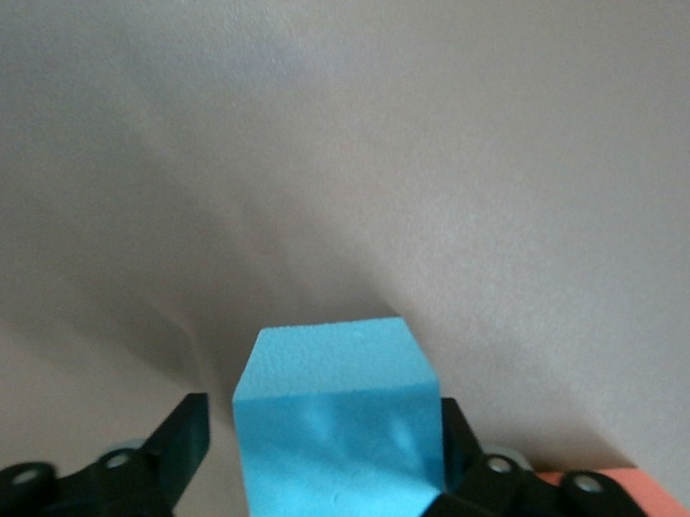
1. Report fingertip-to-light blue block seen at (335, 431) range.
It's 48 millimeters.
